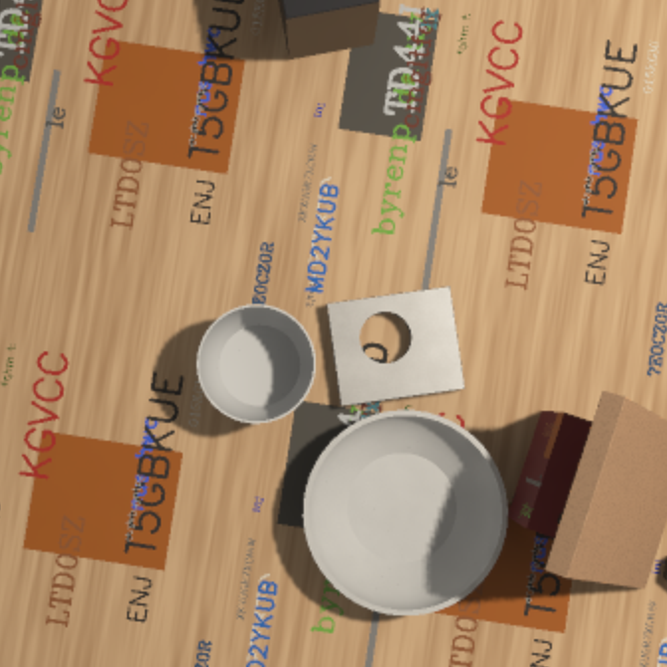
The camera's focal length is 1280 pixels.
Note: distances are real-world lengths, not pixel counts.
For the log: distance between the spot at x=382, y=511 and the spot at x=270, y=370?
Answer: about 12.4 cm
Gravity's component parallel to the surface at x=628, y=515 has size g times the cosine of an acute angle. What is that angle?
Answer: about 32 degrees
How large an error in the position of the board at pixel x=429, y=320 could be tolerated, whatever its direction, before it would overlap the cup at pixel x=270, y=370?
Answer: about 1.8 cm
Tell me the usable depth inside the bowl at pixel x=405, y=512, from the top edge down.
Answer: about 3.5 cm
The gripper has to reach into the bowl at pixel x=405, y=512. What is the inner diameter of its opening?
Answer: about 12.8 cm
